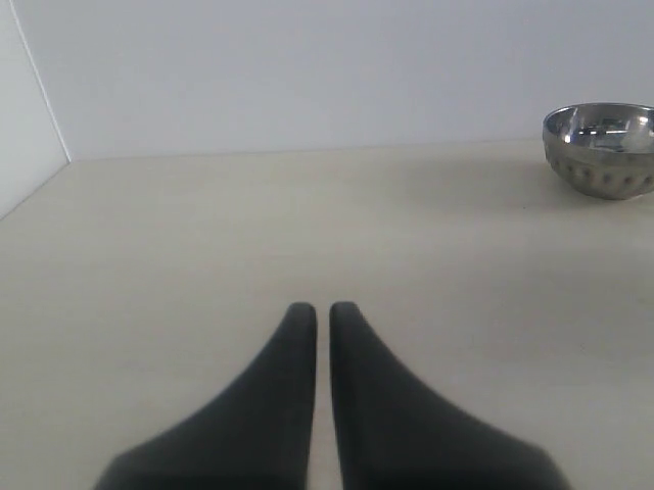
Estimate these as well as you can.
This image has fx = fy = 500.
Input: I'd like to know which is nearer the camera: the spot at pixel (148, 112) or the spot at pixel (547, 368).
1. the spot at pixel (148, 112) 2. the spot at pixel (547, 368)
Output: 2. the spot at pixel (547, 368)
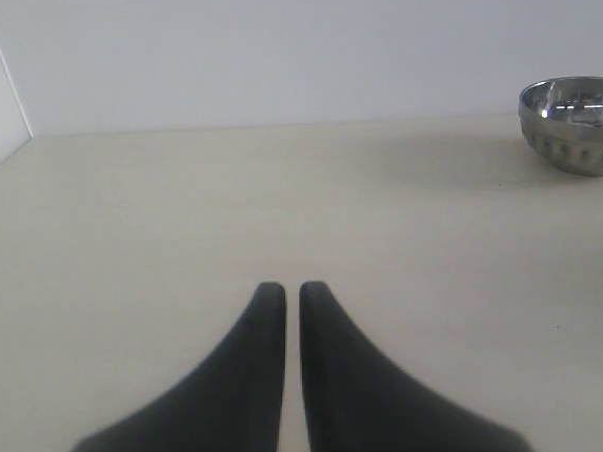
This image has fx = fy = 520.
Input: I'd like to know which is nearer the camera: the spot at pixel (6, 339) or the spot at pixel (64, 270).
1. the spot at pixel (6, 339) 2. the spot at pixel (64, 270)
Output: 1. the spot at pixel (6, 339)
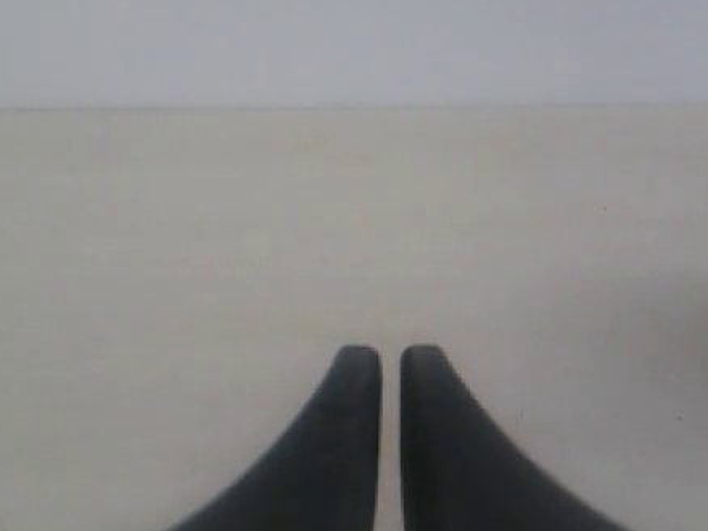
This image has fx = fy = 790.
Input: I'd like to know which is nearer the camera: the spot at pixel (348, 335) or the spot at pixel (665, 433).
1. the spot at pixel (348, 335) 2. the spot at pixel (665, 433)
Output: 2. the spot at pixel (665, 433)
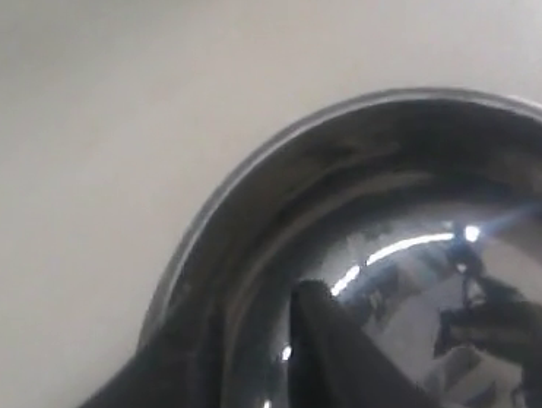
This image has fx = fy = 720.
Input: I'd like to know which is nearer the camera: the spot at pixel (465, 21) or the spot at pixel (84, 174).
1. the spot at pixel (465, 21) 2. the spot at pixel (84, 174)
Output: 2. the spot at pixel (84, 174)
